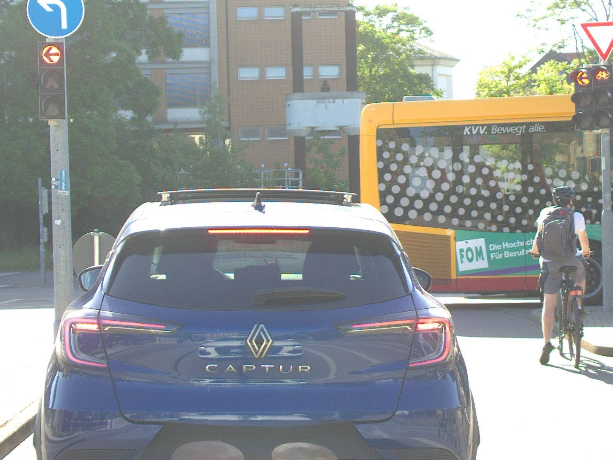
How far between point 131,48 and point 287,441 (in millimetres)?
51103

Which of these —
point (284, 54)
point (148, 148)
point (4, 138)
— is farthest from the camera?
point (284, 54)

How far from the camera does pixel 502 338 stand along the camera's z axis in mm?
15376

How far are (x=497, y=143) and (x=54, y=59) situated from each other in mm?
33650

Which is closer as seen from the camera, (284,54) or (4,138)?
(4,138)

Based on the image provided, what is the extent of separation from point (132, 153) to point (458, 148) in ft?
133

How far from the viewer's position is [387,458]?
4.87 metres

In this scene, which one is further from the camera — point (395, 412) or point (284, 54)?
point (284, 54)

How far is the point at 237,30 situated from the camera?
261ft

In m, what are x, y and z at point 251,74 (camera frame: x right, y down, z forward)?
(-3.32, -9.38, 79.53)

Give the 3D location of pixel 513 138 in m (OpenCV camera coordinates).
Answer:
(3.03, -1.34, 19.24)

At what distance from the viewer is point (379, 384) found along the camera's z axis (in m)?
4.93

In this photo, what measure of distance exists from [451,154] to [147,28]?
42.1 metres

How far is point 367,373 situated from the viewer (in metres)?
4.87

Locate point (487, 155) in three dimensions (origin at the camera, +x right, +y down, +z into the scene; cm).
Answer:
(266, -110, 1938)

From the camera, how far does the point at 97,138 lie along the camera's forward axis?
171ft

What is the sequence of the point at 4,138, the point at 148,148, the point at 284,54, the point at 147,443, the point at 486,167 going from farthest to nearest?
the point at 284,54 > the point at 148,148 > the point at 4,138 > the point at 486,167 > the point at 147,443

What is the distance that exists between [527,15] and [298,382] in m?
65.4

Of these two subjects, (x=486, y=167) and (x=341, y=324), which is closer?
(x=341, y=324)

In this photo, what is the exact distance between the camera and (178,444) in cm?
484

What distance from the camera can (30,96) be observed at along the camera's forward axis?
52.9 metres

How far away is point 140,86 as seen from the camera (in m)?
59.1

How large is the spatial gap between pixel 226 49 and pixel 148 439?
248 feet
